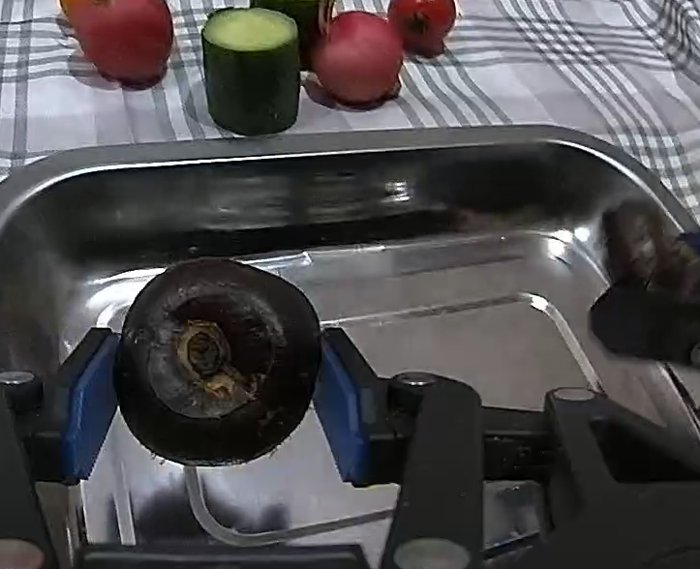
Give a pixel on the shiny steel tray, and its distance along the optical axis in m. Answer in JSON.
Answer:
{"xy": [314, 149], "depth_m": 0.245}

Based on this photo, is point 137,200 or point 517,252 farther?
point 517,252

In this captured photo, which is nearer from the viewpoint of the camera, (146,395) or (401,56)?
(146,395)

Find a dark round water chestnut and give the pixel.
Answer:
(221, 360)

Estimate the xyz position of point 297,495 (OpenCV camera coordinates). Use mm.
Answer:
(-13, 60, 198)

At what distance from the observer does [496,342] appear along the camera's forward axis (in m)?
0.249

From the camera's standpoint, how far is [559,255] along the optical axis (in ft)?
0.923

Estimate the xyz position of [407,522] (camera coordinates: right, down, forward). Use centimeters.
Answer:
(0.7, 2.5, 7.3)

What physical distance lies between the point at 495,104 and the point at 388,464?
0.788ft

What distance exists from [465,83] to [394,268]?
0.112m

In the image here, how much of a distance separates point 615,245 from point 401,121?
0.101 meters

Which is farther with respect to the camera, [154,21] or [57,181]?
[154,21]

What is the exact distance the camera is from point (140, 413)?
136mm

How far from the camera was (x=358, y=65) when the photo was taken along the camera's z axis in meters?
0.276

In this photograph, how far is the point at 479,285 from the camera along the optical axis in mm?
263

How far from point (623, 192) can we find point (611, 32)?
0.544 feet

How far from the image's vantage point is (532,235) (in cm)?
28.4

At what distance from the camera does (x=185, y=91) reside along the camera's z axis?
0.276 m

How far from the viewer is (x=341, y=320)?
0.794 feet
